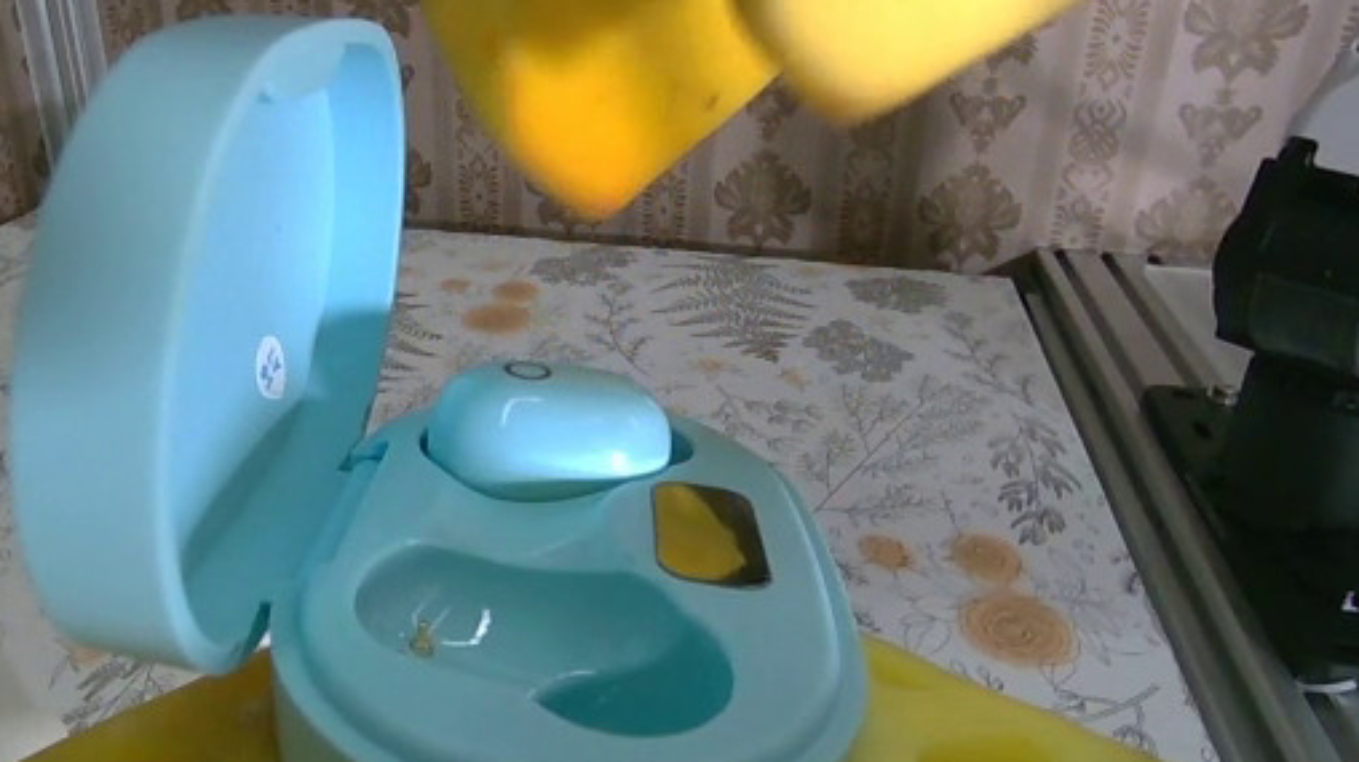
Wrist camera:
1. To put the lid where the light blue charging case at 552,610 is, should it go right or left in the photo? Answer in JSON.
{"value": "right"}
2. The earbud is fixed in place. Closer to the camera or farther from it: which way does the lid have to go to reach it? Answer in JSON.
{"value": "farther"}
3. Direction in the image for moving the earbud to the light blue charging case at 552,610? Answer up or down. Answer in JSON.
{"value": "down"}
